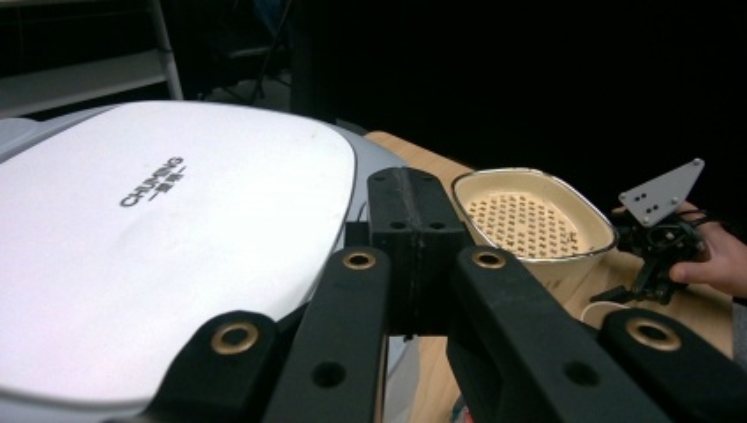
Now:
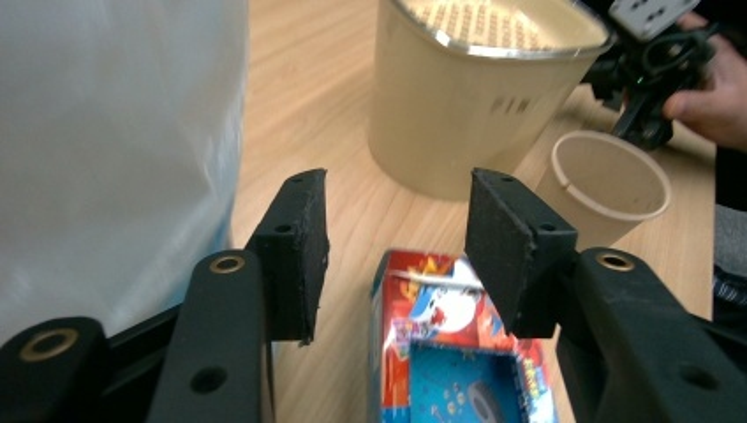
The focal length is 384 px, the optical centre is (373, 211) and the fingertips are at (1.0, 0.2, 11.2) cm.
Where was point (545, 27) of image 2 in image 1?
[570, 216]
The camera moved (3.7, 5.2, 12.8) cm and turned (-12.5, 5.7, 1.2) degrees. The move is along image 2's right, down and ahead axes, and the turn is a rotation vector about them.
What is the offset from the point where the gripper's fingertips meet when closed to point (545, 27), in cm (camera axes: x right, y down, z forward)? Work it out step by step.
In image 1: (570, 216)
Lens distortion: small
Corrected for the turn = (570, 216) rotated by (12.5, -5.7, -1.2) degrees = (527, 129)
Parallax in y = 129 − 27 = 102 px
Pixels from centre = 129 − 211 = -82 px
Depth = (focal length × move down − pixels from centre × move ahead) ÷ parallax = (384 × 5.2 − (-82) × 12.8) ÷ 102 = (1996.8 − (-1049.6)) ÷ 102 = 3046.4 ÷ 102 = 29.9 cm
Right of the camera ≈ 13.5 cm
Down from the camera ≈ -14.5 cm
Offset = (right, down, depth) − fingertips = (13.5, -14.5, 29.9) − (1.0, 0.2, 11.2) = (12.5, -14.7, 18.7) cm
Between the fingers? no
